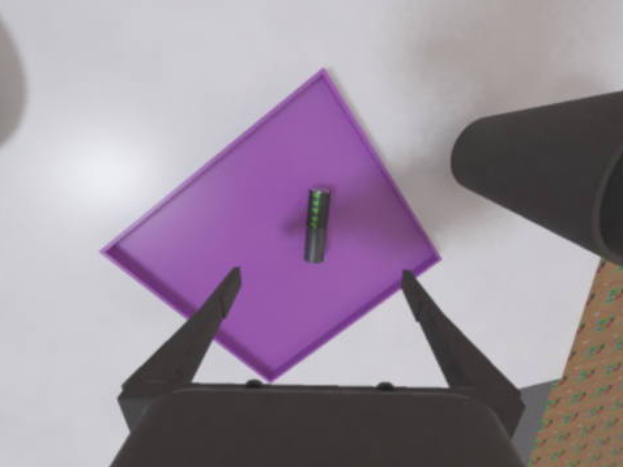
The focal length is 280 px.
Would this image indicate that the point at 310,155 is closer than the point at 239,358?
Yes

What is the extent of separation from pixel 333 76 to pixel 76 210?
0.175 metres

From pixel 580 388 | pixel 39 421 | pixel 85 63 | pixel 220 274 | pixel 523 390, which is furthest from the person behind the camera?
pixel 580 388

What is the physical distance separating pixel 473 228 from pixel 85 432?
0.356m

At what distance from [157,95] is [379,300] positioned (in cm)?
20.2

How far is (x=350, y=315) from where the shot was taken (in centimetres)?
22.7

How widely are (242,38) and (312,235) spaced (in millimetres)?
120

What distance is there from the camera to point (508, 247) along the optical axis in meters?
0.232

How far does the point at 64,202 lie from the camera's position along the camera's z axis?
0.168m

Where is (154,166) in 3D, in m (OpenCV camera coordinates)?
(-0.094, -0.040, 0.168)

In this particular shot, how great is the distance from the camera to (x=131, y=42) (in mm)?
145

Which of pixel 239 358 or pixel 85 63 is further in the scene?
pixel 239 358

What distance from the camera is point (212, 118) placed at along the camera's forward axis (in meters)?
0.163

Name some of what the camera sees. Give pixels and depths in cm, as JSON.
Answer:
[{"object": "tray", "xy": [269, 232], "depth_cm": 19.1}, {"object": "battery", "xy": [316, 225], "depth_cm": 17.9}, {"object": "cup", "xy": [571, 170], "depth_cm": 10.7}]

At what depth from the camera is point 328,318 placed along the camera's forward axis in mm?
226

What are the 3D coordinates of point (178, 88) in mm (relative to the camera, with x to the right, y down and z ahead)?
(-74, -81, 155)

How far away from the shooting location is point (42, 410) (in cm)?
21.9

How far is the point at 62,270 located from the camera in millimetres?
182
